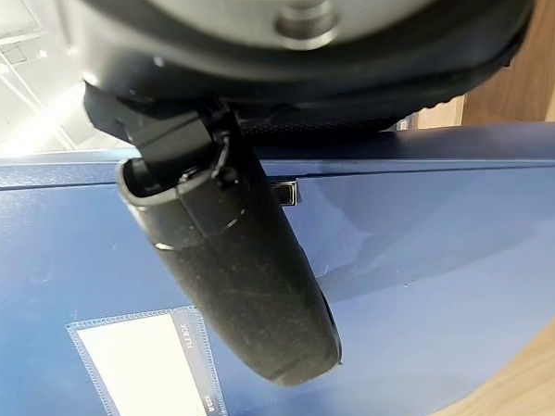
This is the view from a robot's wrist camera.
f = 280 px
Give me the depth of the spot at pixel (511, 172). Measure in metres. Close to 0.091 metres.
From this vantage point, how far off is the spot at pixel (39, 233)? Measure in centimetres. 8.7 centimetres.
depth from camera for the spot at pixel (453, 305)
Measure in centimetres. I'd say 11.8 centimetres.
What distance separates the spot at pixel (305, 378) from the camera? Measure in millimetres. The depth is 71 millimetres.
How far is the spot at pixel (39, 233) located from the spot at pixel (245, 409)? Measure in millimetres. About 133 millimetres apart.
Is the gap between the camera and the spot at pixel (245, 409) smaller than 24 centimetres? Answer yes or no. yes
